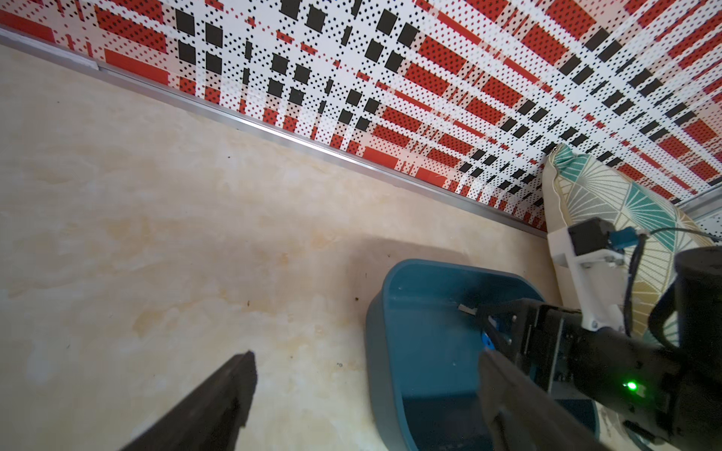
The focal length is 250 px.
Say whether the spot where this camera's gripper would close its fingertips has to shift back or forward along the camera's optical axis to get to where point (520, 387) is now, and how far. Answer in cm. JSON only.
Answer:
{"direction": "back", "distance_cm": 2.2}

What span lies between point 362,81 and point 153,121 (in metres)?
0.265

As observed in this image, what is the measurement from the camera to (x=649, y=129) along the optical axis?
17.20 inches

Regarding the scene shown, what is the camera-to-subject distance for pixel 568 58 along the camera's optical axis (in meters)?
0.349

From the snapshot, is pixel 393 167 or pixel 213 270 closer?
pixel 213 270

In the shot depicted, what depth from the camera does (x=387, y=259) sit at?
0.334 meters

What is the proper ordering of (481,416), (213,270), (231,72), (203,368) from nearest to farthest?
(203,368)
(213,270)
(481,416)
(231,72)

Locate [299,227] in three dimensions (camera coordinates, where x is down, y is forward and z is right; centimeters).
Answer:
(0.5, 30.1, -7.7)

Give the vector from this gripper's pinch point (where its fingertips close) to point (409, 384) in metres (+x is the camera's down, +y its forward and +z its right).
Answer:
(0.102, 0.159, 0.045)

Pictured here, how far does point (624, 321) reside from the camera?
0.206 m

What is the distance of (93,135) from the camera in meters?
0.252

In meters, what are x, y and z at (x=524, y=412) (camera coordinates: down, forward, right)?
(0.049, 0.070, 0.044)

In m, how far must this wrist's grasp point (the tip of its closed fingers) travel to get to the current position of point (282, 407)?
0.154

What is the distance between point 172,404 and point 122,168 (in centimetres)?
20.9

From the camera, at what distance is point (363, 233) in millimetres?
340

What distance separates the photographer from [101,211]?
0.220m

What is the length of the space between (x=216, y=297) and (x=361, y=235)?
0.175 m

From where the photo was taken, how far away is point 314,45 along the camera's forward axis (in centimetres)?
33.0

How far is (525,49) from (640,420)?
384mm

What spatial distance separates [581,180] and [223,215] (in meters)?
0.545

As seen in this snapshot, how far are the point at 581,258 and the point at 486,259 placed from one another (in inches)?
7.73

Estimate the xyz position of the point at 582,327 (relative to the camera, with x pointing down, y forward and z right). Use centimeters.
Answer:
(8.3, 21.4, 18.5)

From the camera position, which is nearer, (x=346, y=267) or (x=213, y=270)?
(x=213, y=270)

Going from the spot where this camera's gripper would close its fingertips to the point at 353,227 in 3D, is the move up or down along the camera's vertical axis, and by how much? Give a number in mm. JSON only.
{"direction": "up", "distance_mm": 45}

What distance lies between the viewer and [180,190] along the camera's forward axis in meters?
0.260

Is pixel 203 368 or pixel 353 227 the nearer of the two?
pixel 203 368

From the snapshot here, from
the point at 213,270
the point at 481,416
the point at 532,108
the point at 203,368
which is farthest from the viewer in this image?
the point at 532,108
